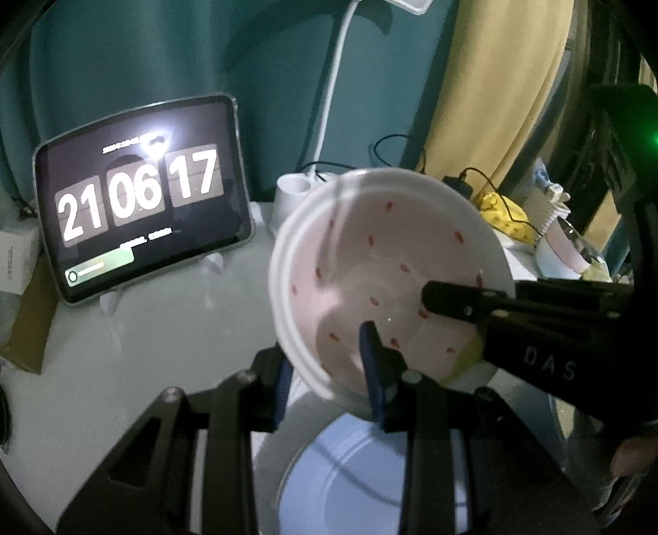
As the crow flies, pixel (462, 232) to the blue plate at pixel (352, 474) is 0.182 meters.
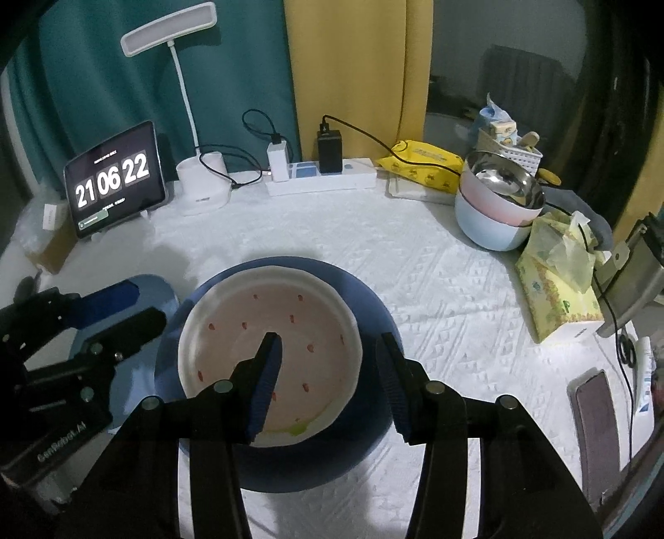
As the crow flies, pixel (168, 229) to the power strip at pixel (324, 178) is 0.277 meters.
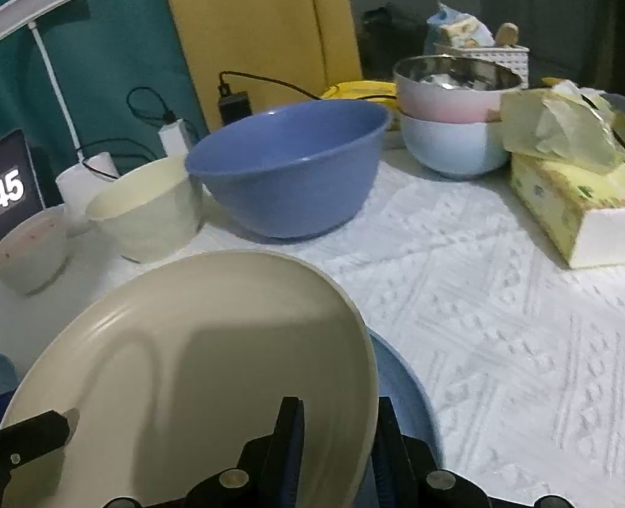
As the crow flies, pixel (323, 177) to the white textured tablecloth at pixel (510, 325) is 0.146 meters.
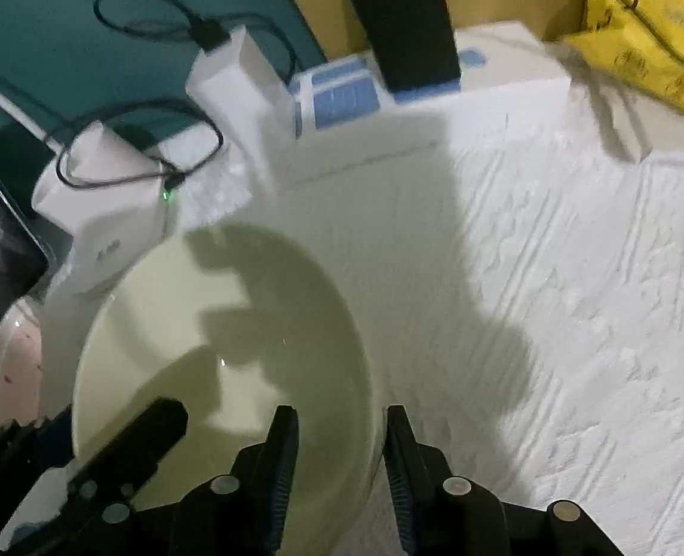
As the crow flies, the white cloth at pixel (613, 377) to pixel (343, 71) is 0.202 meters.
